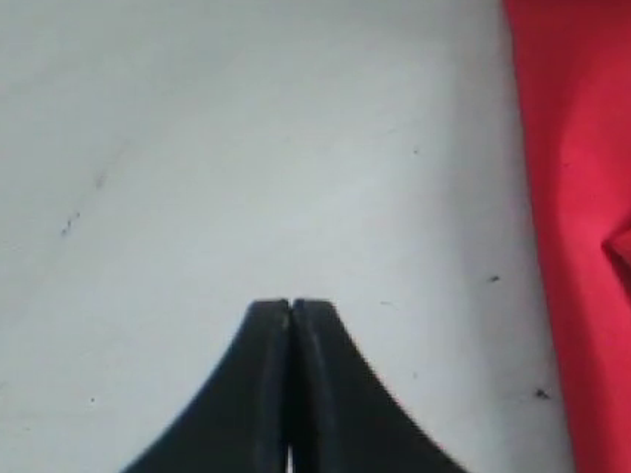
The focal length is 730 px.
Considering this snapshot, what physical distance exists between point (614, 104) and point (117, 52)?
22.0 cm

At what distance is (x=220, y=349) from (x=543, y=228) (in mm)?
146

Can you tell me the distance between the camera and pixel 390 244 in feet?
1.037

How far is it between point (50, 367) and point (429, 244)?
7.01 inches

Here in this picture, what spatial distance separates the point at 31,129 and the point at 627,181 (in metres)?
0.264

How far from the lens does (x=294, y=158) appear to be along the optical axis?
1.057 feet

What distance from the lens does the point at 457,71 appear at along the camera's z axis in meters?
0.314

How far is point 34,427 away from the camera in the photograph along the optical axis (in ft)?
1.099

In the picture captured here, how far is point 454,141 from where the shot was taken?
31.3cm

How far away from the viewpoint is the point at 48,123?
1.109 feet

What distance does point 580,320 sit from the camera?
295 millimetres

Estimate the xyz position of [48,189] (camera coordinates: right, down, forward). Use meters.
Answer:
(-0.125, -0.022, 0.337)

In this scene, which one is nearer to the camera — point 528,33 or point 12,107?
point 528,33

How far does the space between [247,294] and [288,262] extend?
0.023 metres

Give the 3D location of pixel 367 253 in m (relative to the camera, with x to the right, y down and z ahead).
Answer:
(0.022, 0.007, 0.317)

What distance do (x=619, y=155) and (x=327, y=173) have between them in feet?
0.392

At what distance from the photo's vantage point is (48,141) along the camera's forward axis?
1.108 ft

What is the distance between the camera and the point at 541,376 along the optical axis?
1.010 feet

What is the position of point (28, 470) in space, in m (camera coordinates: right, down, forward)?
(-0.128, 0.103, 0.335)
